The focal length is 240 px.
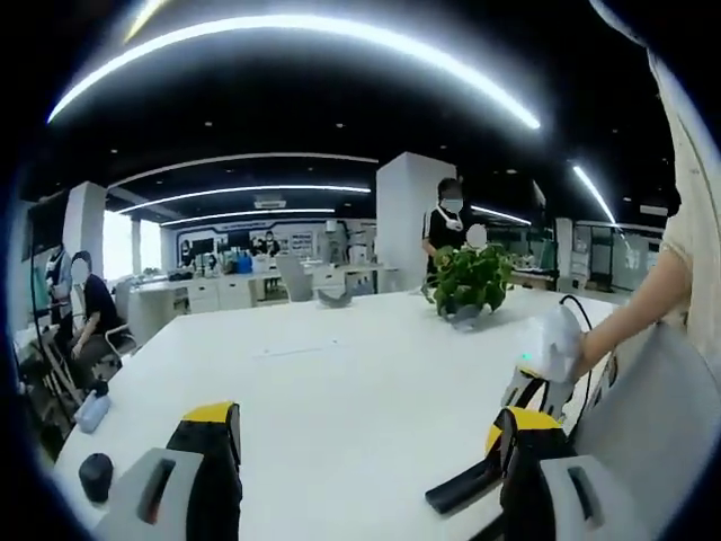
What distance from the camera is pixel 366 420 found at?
13.25 inches

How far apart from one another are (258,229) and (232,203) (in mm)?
836

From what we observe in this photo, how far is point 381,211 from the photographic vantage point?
344.8 cm

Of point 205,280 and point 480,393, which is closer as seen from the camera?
point 480,393

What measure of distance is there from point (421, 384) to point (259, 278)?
2576 mm

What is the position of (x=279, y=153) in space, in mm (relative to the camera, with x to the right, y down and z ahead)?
(-1350, -1975, 2894)

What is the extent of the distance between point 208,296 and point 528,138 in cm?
447.5

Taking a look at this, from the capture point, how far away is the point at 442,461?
0.240 meters

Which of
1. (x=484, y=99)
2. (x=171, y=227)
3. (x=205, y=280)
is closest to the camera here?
(x=484, y=99)

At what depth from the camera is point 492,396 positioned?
14.39 inches

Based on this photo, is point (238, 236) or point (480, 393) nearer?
point (480, 393)

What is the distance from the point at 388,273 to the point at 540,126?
2.908 m

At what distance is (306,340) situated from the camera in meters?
0.665

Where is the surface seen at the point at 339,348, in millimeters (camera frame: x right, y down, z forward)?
(-86, 159, 614)

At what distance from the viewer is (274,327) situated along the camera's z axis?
0.778 meters

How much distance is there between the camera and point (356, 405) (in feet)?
1.236

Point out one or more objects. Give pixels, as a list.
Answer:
- remote [464,489]

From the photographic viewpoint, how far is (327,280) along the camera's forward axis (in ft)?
9.563
